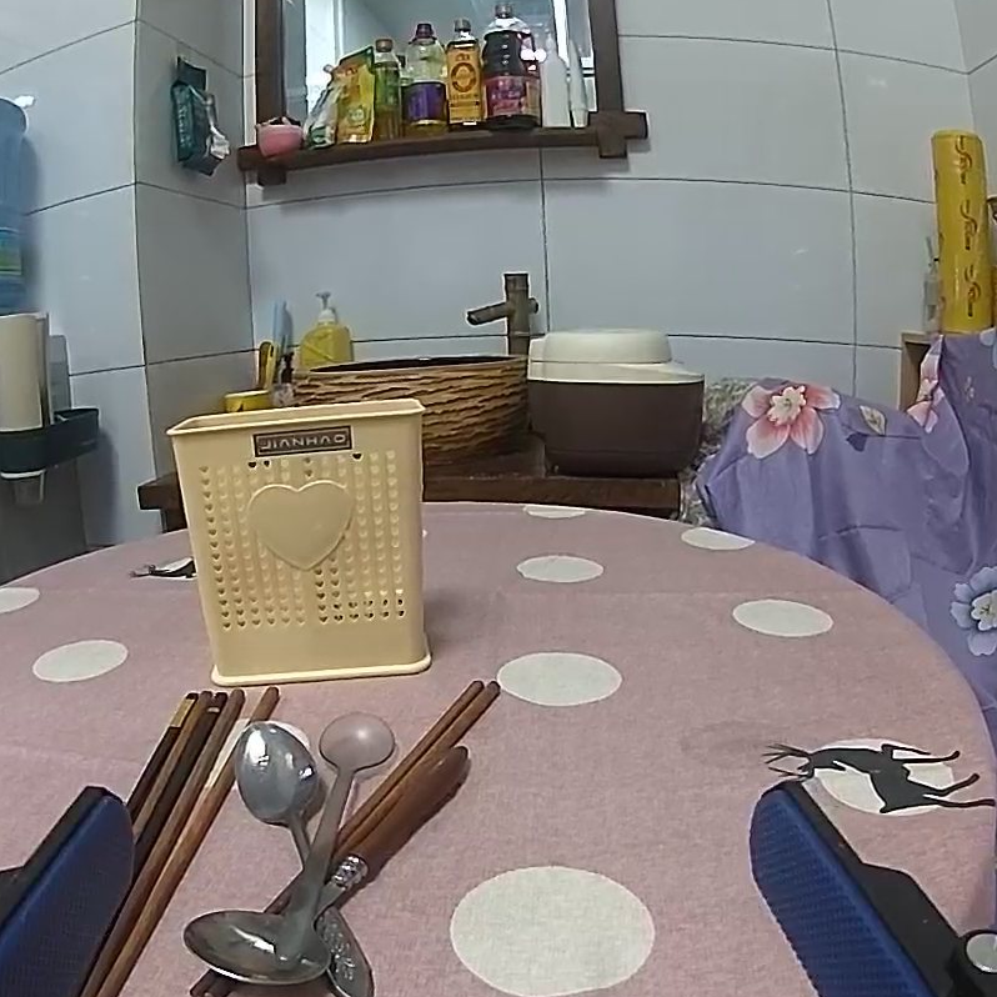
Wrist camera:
The horizontal direction the cream utensil holder at (302,506) must move in the image to reach the woven basket at (476,399) is right.
In terms of distance from the viewer, the cream utensil holder at (302,506) is, compared with the woven basket at (476,399), closer.
